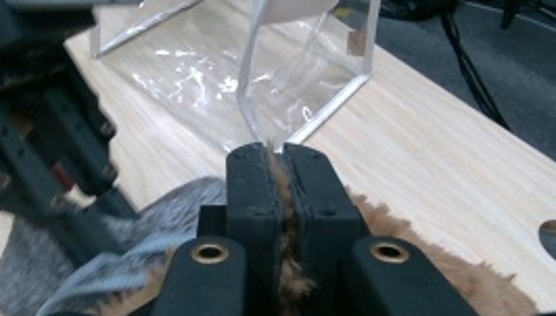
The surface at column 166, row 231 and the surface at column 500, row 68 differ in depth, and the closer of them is the surface at column 166, row 231.
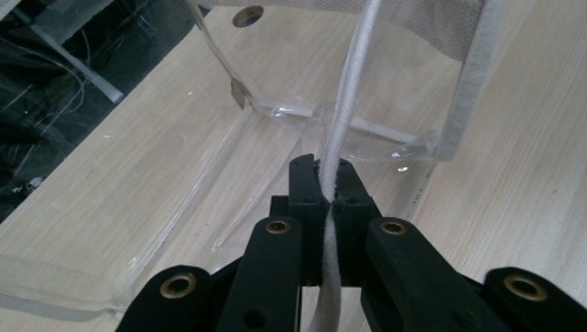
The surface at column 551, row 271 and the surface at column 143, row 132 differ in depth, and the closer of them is the surface at column 551, row 271.
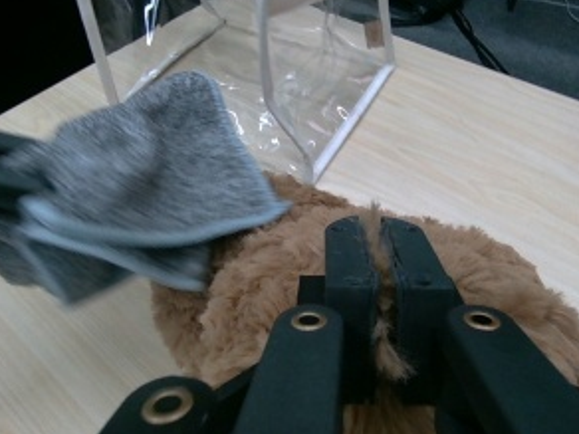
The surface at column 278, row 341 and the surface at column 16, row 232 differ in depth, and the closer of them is the surface at column 278, row 341.
